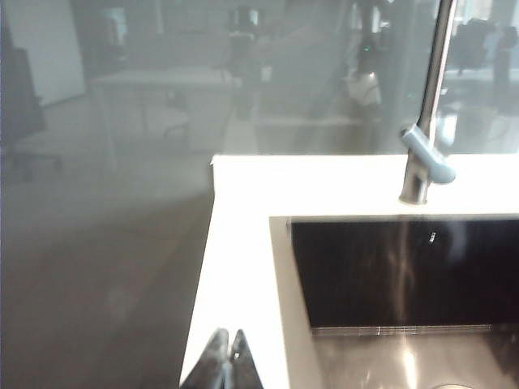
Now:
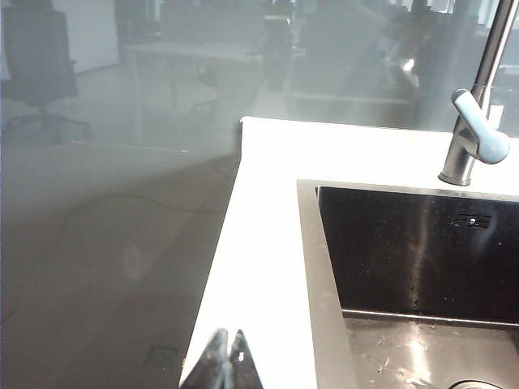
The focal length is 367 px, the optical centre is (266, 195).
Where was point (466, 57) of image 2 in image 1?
[414, 86]
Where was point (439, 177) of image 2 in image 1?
[399, 198]
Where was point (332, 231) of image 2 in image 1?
[305, 260]
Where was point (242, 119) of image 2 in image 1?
[212, 160]
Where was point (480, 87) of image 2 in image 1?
[426, 118]
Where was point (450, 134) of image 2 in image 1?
[405, 155]
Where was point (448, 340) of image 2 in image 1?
[420, 351]
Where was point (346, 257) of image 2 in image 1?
[321, 283]
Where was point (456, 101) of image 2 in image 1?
[405, 136]
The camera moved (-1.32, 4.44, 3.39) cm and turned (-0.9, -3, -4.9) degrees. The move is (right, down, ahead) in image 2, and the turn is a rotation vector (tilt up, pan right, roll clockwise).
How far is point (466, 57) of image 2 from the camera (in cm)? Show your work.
Match in image 1: (414, 86)
Lens distortion: small
Corrected for the turn = (414, 86) rotated by (0.9, 3, 4.9) degrees = (447, 91)
Disparity in y = 91 − 57 = 34 px
Pixels from centre = 91 − 195 = -104 px
Depth = (focal length × move down − pixels from centre × move ahead) ÷ disparity = (367 × 4.44 − (-104) × 3.39) ÷ 34 = (1629.48 − (-352.56)) ÷ 34 = 1982.04 ÷ 34 = 58.3 cm
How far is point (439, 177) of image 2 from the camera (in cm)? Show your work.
Match in image 1: (399, 198)
Lens distortion: small
Corrected for the turn = (399, 198) rotated by (0.9, 3, 4.9) degrees = (421, 205)
Disparity in y = 205 − 177 = 28 px
Pixels from centre = 205 − 195 = 10 px
Depth = (focal length × move down − pixels from centre × move ahead) ÷ disparity = (367 × 4.44 − 10 × 3.39) ÷ 28 = (1629.48 − 33.9) ÷ 28 = 1595.58 ÷ 28 = 57.0 cm
